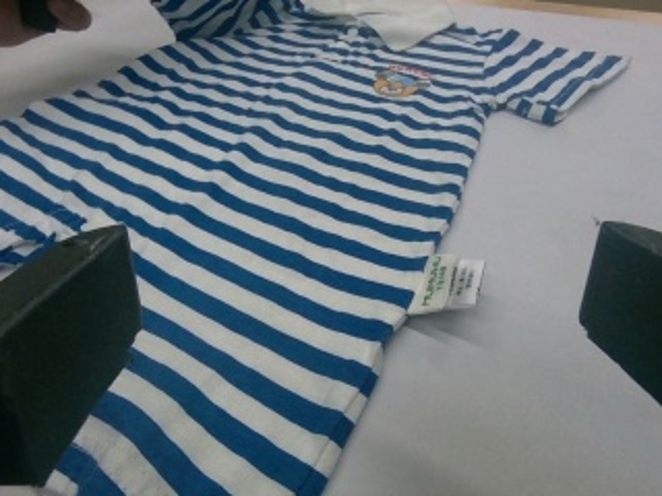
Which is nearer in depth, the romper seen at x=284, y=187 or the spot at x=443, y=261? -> The spot at x=443, y=261.
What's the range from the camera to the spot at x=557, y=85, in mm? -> 300 mm.
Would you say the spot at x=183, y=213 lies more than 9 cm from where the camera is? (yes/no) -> Yes.
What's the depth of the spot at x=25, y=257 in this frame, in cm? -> 20.0 cm.
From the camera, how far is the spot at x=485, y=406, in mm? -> 146 mm.
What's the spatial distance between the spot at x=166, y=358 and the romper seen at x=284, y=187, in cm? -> 10.8 cm.
